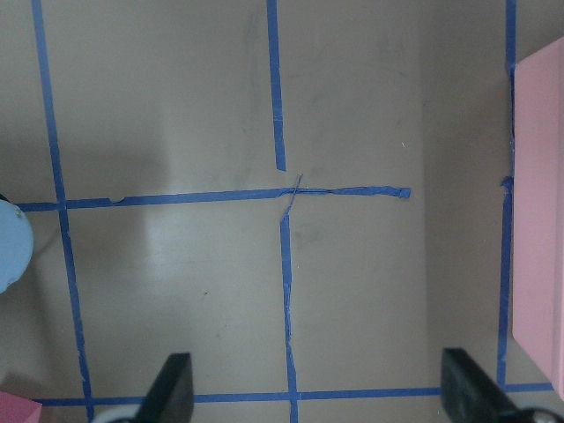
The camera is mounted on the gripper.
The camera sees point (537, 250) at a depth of 383 millimeters.
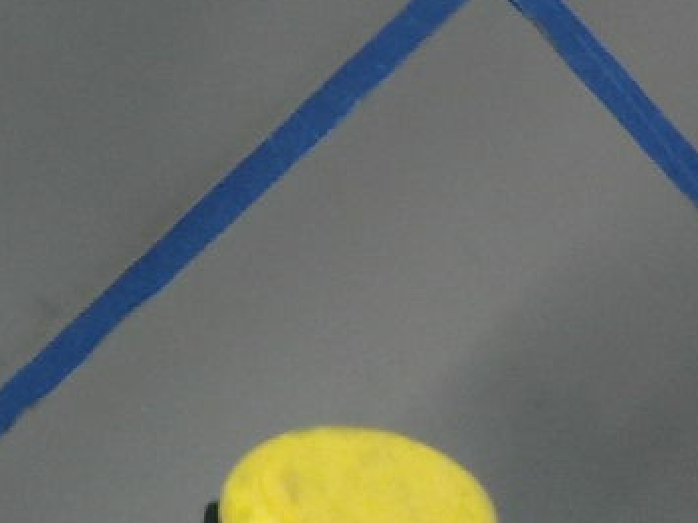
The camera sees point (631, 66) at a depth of 244 millimeters.
